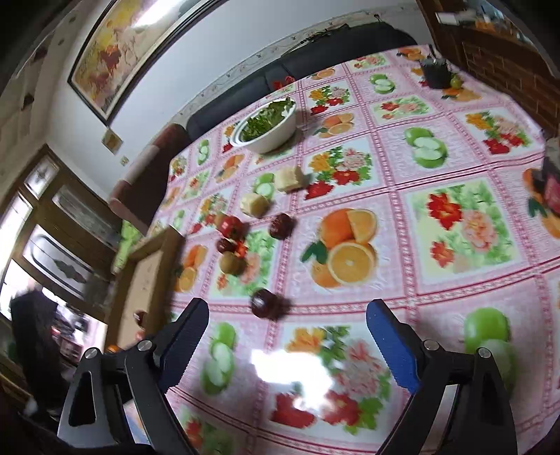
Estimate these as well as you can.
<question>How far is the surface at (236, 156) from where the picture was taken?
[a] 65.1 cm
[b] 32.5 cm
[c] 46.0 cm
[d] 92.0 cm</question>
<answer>c</answer>
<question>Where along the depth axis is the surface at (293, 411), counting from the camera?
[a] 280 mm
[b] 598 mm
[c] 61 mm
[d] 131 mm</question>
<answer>d</answer>
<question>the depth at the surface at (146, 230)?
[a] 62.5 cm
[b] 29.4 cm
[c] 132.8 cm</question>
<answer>c</answer>
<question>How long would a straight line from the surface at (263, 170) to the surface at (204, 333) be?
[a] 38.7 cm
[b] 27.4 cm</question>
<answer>b</answer>
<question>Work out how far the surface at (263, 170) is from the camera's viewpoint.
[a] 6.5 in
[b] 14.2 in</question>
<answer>b</answer>
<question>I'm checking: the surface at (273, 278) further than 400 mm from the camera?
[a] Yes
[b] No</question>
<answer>b</answer>
